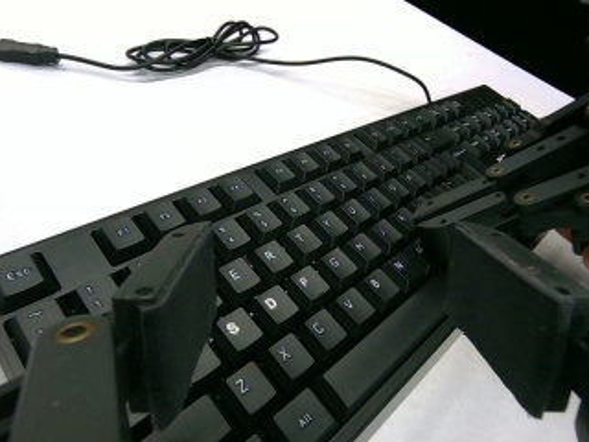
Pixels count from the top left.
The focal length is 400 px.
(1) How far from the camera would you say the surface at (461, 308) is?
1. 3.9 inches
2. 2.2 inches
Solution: 1. 3.9 inches
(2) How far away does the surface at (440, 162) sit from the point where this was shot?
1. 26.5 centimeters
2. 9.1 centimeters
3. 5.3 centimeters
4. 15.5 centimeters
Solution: 1. 26.5 centimeters
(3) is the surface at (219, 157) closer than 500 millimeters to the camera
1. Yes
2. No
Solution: 1. Yes
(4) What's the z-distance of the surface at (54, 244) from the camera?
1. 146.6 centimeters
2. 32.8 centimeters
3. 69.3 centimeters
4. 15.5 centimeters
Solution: 4. 15.5 centimeters
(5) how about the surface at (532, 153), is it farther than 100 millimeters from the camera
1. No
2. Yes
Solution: 2. Yes
